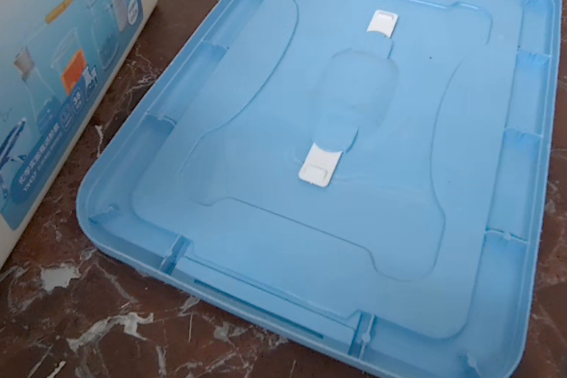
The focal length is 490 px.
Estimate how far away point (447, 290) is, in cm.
25.2
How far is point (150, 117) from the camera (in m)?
0.326
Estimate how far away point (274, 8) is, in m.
0.397
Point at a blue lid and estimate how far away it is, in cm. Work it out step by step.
Pixel: (317, 178)
Opposite edges: (177, 57), (543, 209)
Size in pixels = √((543 - 177)² + (209 - 57)²) = 396 px
Physical size ≈ 25.3 cm
Distance = focal length · physical size / size in pixels = 490 · 25.3 / 396 = 31.3 cm
